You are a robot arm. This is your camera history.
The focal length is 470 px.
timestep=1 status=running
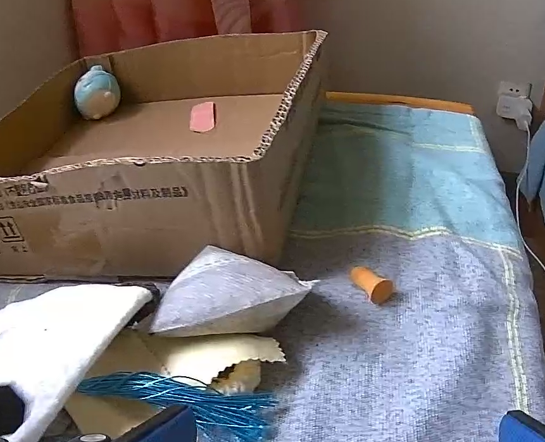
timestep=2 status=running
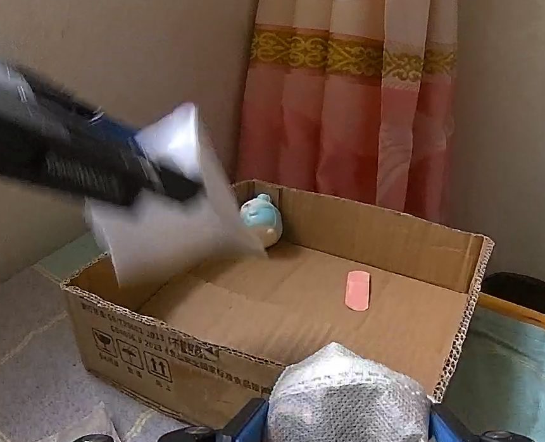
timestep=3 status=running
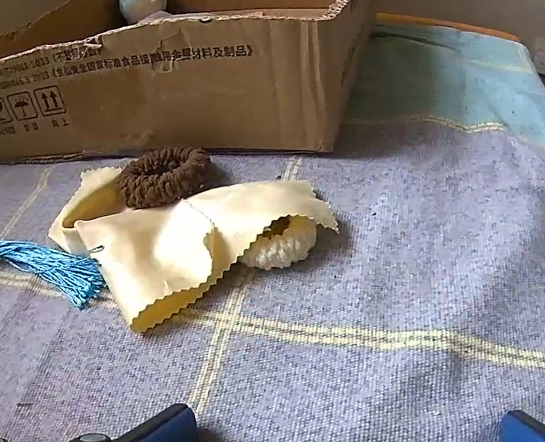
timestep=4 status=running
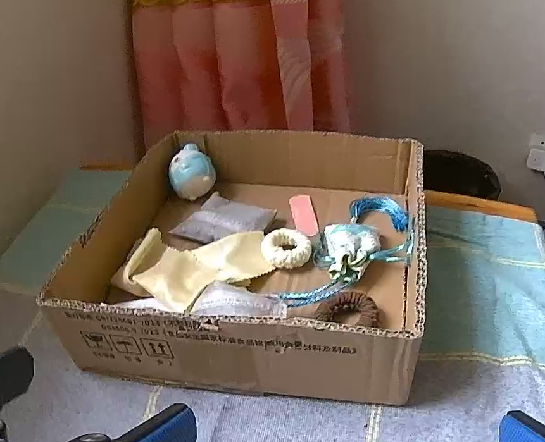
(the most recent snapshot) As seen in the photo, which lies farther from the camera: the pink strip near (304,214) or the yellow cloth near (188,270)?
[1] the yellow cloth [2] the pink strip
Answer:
2
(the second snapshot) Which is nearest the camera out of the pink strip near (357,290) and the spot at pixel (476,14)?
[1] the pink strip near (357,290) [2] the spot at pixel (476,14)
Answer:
1
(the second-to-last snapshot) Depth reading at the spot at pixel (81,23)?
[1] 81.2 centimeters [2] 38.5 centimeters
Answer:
2
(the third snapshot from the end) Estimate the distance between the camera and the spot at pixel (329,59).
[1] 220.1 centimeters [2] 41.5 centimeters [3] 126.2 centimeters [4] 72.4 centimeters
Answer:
4
